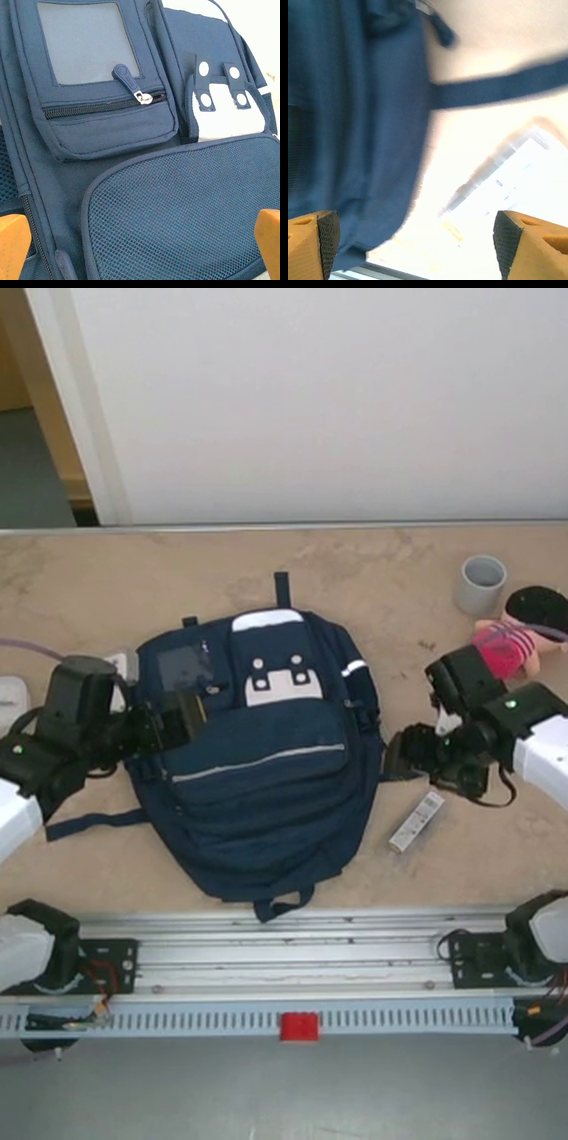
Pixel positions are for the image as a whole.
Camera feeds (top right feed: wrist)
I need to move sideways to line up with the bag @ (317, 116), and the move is 0.062 m left.
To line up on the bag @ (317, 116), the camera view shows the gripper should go up.
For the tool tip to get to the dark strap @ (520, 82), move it 0.079 m right, 0.032 m up and 0.106 m forward.
